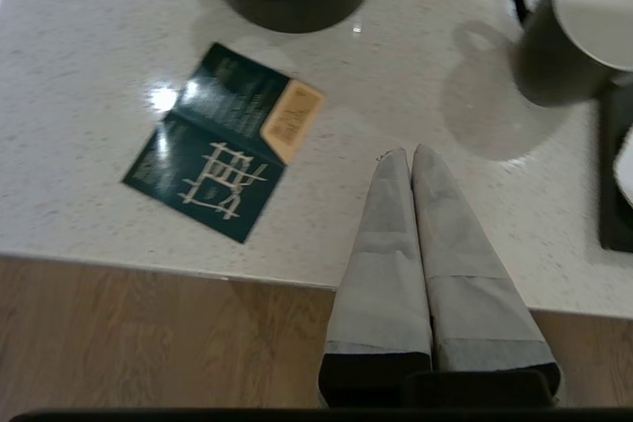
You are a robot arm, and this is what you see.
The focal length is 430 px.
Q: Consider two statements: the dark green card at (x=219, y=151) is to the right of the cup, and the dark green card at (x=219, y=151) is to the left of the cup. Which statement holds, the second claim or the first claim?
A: the second claim
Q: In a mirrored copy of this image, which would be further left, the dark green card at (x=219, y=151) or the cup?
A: the cup
